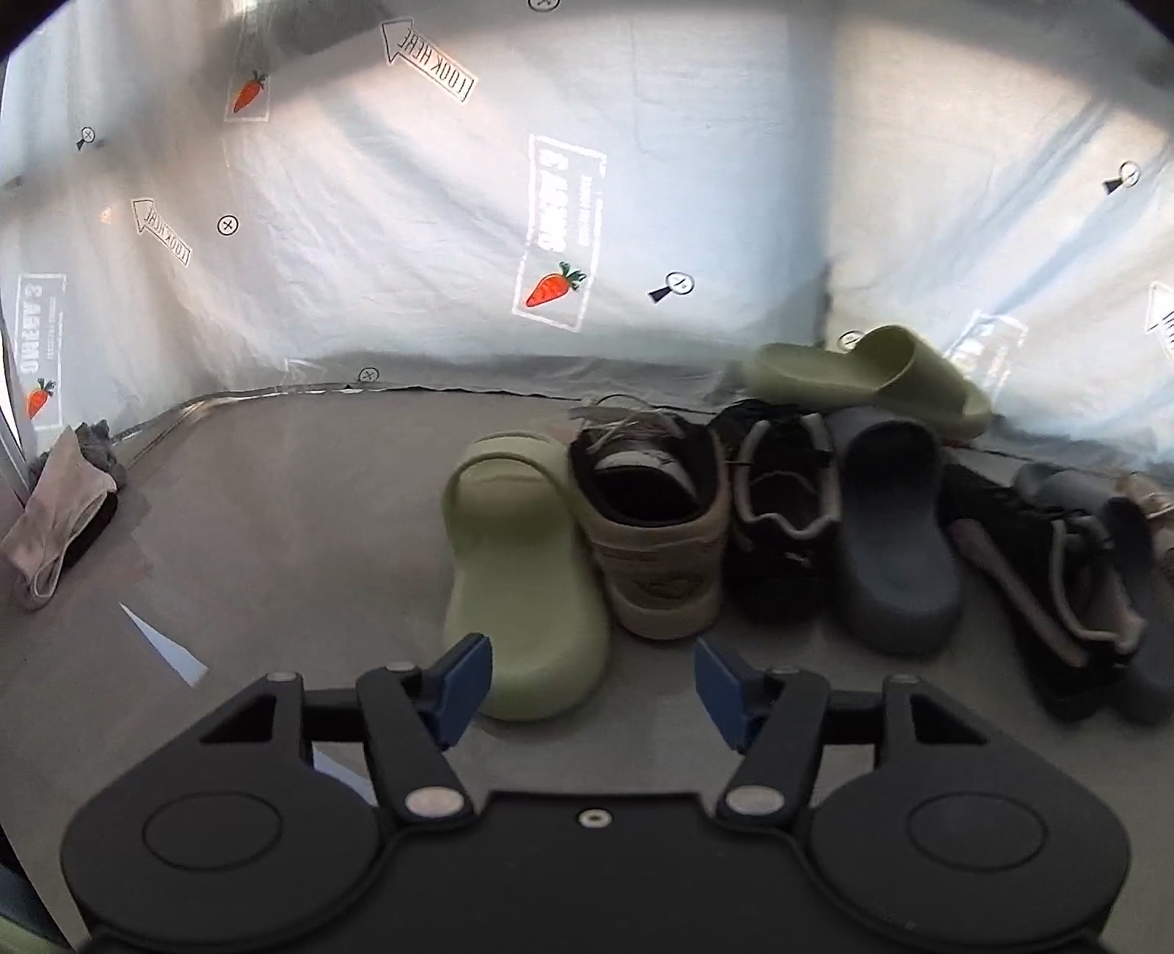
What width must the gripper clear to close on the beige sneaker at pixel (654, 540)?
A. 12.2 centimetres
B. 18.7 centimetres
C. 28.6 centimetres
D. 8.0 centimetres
D.
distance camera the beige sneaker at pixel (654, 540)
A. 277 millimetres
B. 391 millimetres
A.
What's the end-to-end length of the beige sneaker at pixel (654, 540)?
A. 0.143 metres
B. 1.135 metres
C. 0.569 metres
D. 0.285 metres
A.
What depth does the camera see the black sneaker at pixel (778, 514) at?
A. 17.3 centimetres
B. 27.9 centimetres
B.
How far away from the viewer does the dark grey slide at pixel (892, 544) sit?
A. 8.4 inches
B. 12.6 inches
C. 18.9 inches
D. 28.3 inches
B.
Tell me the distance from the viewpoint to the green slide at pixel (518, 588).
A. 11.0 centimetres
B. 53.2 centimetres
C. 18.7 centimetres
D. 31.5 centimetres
D.
